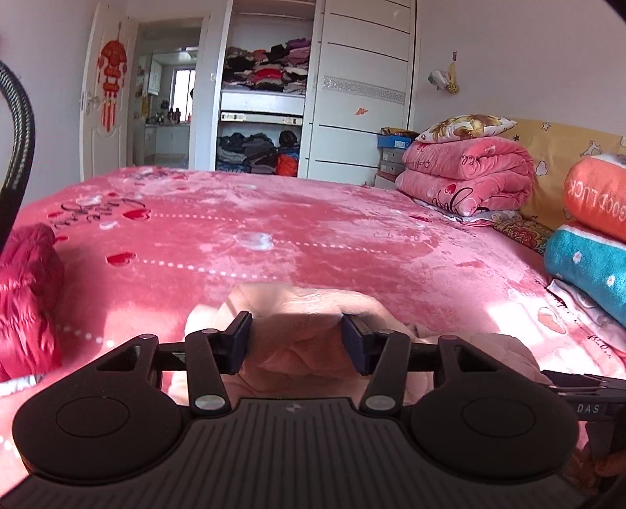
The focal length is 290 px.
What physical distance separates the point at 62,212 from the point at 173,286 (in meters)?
0.539

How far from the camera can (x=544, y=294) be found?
493 millimetres

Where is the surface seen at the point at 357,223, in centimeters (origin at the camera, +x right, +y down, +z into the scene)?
(15.4, -6.9, 76.9)

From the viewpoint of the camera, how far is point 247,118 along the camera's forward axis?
206.4 cm

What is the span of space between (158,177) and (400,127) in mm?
1915

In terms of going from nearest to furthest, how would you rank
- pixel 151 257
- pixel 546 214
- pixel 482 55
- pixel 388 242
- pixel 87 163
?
pixel 151 257 < pixel 388 242 < pixel 546 214 < pixel 482 55 < pixel 87 163

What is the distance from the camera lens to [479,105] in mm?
1368

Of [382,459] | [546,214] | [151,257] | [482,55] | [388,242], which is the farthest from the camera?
[482,55]

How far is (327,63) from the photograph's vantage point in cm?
192.1

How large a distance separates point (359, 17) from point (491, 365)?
2.580 m

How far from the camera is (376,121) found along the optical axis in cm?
214.3

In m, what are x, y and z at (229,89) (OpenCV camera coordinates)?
(-0.537, -1.214, 1.947)

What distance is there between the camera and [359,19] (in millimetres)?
1773

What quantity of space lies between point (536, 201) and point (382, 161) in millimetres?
1376

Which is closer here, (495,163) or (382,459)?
(382,459)

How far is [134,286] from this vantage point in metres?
0.372

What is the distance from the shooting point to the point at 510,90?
3.601ft

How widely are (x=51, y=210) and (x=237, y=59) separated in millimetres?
1960

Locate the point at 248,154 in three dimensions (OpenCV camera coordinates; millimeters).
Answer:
(-410, -761, 2229)

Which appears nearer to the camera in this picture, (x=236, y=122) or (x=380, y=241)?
(x=380, y=241)

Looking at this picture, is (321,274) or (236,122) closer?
(321,274)

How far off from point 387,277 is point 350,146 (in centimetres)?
192.2

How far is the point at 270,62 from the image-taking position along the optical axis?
201.1cm
